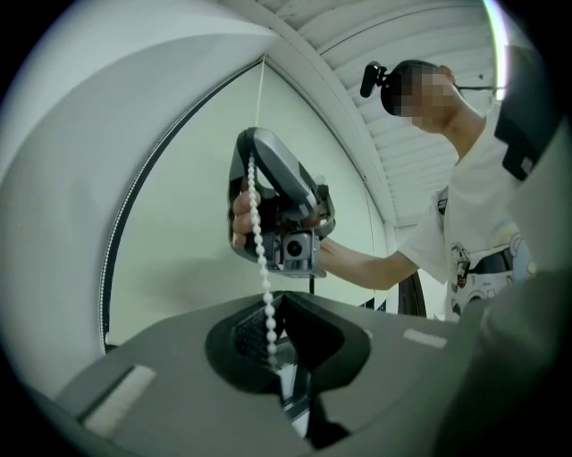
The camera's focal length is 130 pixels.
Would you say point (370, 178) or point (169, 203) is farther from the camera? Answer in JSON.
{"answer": "point (370, 178)"}

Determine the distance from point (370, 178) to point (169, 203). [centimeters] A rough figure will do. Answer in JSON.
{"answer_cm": 201}

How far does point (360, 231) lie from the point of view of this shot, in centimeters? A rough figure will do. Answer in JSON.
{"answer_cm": 100}

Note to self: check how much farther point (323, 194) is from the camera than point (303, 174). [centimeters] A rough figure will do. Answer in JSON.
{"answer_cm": 4}

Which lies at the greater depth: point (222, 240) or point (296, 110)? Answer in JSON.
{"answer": "point (296, 110)"}

